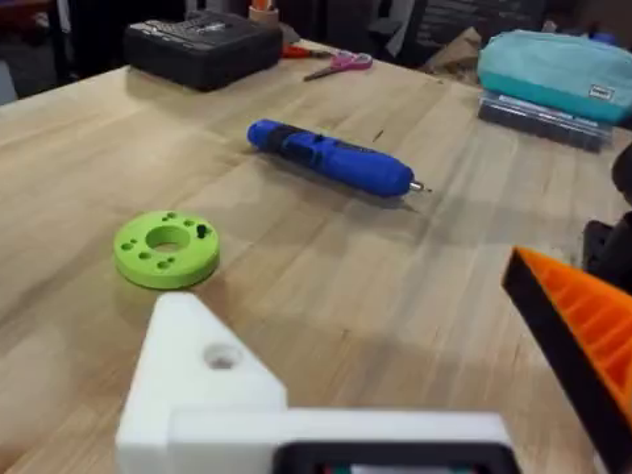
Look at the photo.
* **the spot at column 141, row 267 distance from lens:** 37.0 centimeters.
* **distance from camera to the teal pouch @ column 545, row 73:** 76.7 centimeters.
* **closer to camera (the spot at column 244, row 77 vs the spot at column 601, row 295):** The spot at column 601, row 295.
